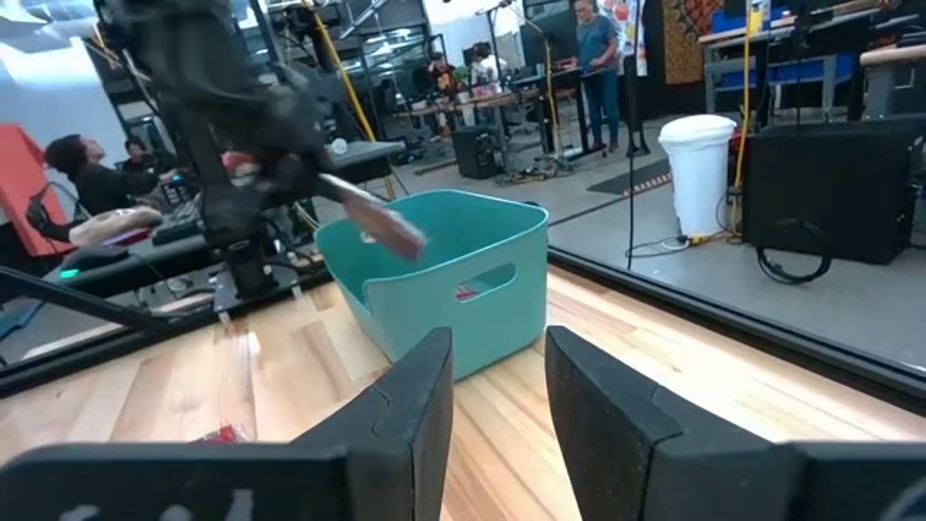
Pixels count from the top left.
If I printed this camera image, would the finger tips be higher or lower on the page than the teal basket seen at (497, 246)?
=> lower
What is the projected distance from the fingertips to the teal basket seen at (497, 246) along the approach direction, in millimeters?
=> 269
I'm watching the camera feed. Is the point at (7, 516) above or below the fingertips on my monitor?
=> below
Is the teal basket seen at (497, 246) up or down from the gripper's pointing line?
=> down
